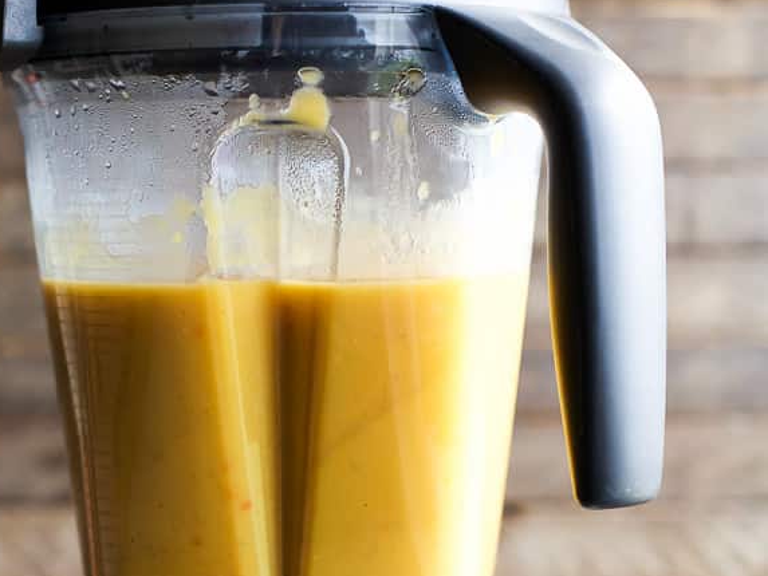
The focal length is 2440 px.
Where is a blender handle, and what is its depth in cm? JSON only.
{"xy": [590, 232], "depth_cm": 71.0}
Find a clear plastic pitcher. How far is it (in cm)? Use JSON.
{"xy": [280, 320], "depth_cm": 76.4}
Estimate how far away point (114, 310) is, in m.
0.771
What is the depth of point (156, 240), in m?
0.778
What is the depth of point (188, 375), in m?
0.768
